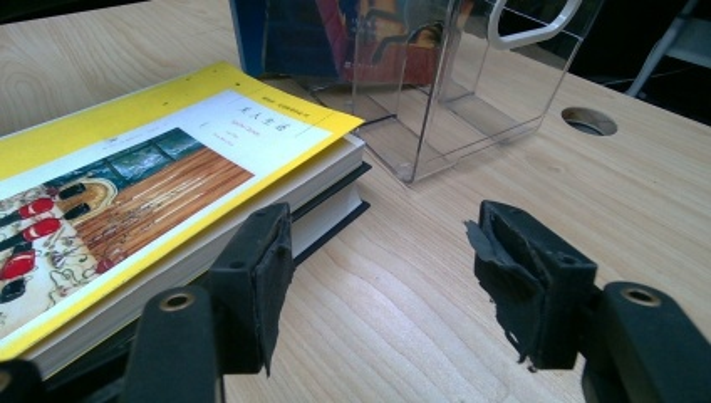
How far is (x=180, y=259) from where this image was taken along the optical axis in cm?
14.7

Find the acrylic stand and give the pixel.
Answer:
(453, 93)

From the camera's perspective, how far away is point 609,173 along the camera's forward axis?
28.6 cm

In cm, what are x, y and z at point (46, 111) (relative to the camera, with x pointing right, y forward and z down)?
(-26.4, 31.0, -7.7)

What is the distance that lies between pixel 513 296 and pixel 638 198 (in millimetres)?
255

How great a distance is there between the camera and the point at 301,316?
19.0 centimetres

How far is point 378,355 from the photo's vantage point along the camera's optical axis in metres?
0.178

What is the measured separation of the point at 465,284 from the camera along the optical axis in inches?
8.21

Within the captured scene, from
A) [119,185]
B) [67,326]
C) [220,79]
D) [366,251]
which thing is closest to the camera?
[67,326]

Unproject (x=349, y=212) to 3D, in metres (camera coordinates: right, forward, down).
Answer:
(-0.003, 0.239, 0.007)

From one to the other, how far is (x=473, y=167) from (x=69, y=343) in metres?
0.261

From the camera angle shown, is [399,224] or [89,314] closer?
[89,314]

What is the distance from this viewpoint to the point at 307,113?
0.212 metres

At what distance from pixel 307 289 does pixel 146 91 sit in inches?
6.59

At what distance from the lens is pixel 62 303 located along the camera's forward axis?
12.8 centimetres

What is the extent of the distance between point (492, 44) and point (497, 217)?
0.499 feet

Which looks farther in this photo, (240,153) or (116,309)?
(240,153)

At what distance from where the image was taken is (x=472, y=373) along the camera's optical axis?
0.174 metres

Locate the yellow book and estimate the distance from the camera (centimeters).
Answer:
(143, 193), 17.0 centimeters
